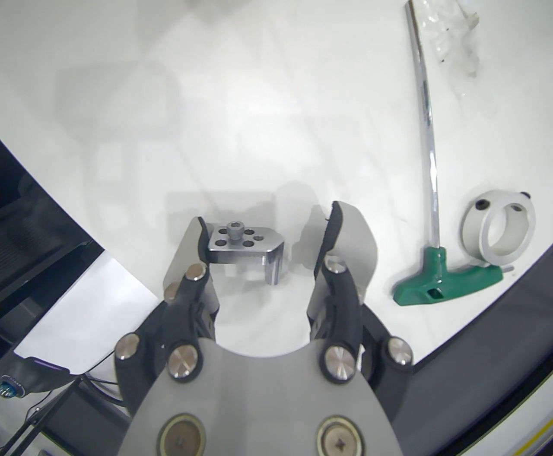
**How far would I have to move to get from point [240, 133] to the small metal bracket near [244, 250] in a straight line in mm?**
67 mm

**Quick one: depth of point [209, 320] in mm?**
76 mm

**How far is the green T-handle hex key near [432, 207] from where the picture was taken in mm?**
131 mm

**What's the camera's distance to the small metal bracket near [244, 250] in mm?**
98 mm

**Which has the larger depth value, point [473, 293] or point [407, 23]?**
point [473, 293]

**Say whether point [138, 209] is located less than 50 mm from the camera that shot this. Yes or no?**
no

